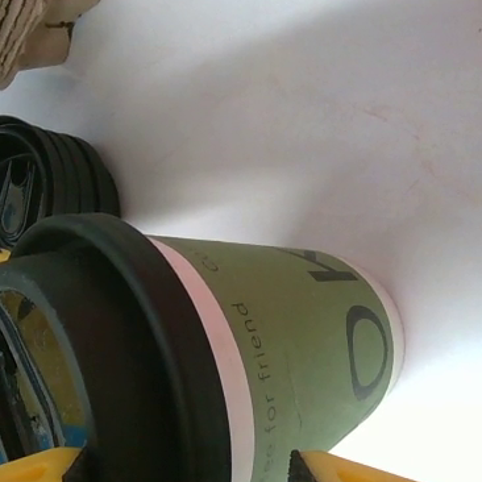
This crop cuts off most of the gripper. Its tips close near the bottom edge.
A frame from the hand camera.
**Question:** Determine the lateral and vertical displacement of the end effector required to align it with the black lid at 120,315 in the gripper frame. (in millimeters) Leave out the unit. Use signs: + is left and down.
**Answer:** 13, -26

**Question:** So how far away from us is the black lid at 120,315 in this picture? (in millimeters) Leave out the unit.
**Answer:** 93

